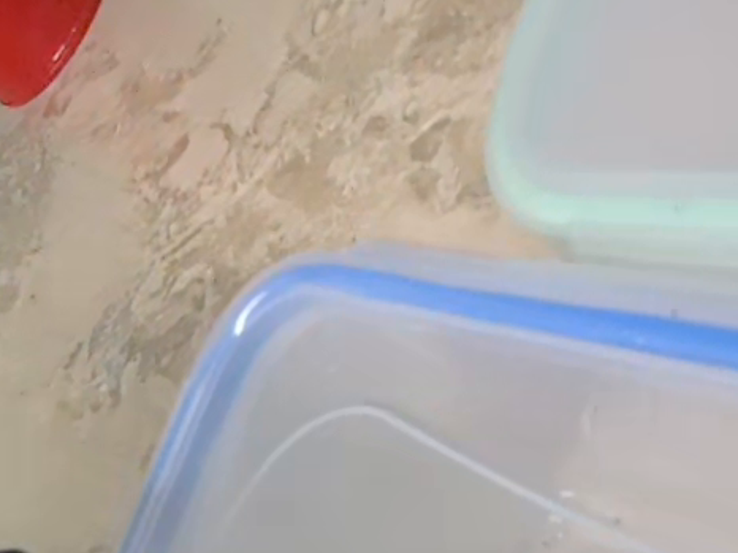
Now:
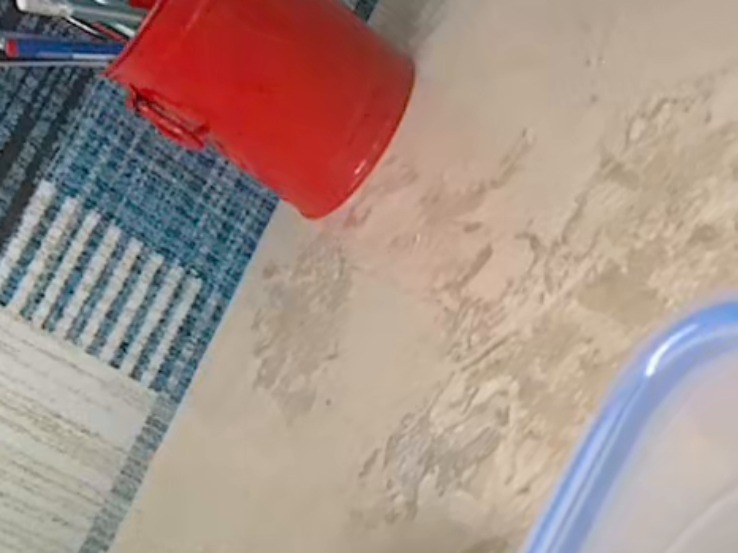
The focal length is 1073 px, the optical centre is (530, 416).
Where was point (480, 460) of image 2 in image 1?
[178, 346]
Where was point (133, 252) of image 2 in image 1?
out of view
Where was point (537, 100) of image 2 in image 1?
out of view
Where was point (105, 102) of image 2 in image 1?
out of view
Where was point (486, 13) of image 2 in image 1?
out of view
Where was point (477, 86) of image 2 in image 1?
out of view
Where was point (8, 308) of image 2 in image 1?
out of view
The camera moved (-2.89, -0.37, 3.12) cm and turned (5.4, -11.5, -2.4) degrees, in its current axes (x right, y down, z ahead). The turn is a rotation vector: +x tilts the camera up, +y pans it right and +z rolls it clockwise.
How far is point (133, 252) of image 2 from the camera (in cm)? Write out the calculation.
In image 1: out of view, so can't triangulate
Depth ≈ 65.4 cm
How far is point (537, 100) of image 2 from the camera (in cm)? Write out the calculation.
In image 1: out of view, so can't triangulate
Depth ≈ 44.3 cm
